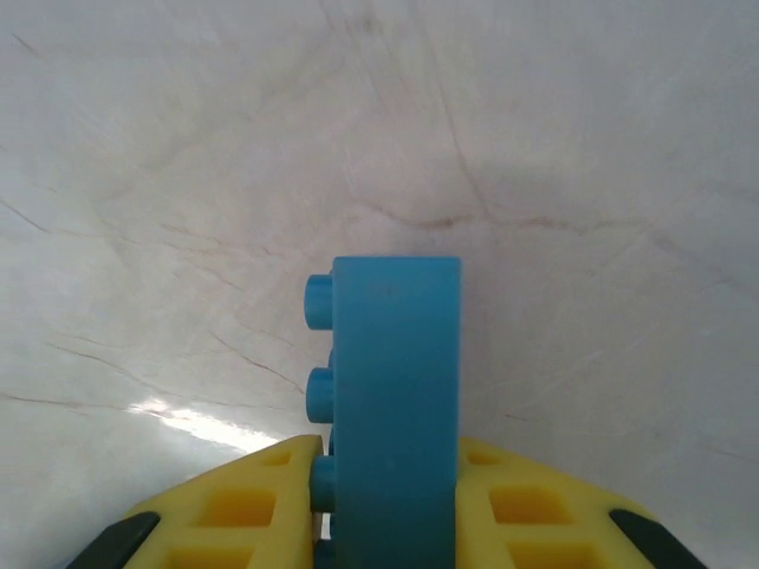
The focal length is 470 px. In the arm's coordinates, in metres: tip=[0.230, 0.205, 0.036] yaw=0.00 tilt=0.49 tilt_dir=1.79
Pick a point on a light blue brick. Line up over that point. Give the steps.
Light blue brick: at (396, 391)
Where the gripper would land: (381, 461)
Error right in the picture ≈ 0.005 m
Error up in the picture ≈ 0.019 m
Picture right, in the arm's axes = (cos(yaw), sin(yaw)) = (cos(0.00), sin(0.00)) = (1.000, 0.000)
Picture up, in the arm's axes = (-sin(yaw), cos(yaw)) = (0.000, 1.000)
Move = error right × picture right + error up × picture up = 0.005 × (1.000, 0.000) + 0.019 × (0.000, 1.000) = (0.005, 0.019) m
Goal = tip + move = (0.230, 0.205) + (0.005, 0.019) = (0.235, 0.224) m
Distance to move = √(0.005² + 0.019²) = 0.01965 m
Already lined up (within 0.02 m)? 0.01965 < 0.02, so yes
